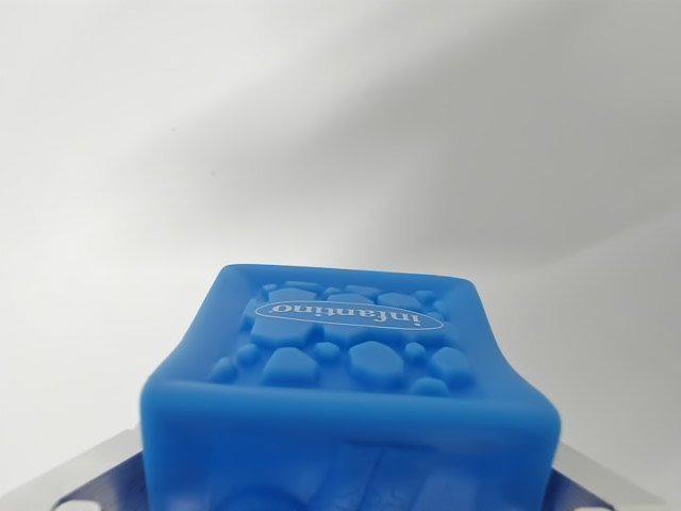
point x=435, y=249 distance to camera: 20 centimeters
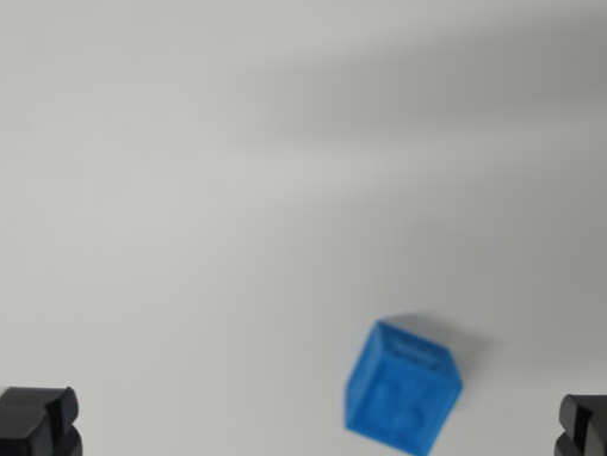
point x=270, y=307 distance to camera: 40 centimeters
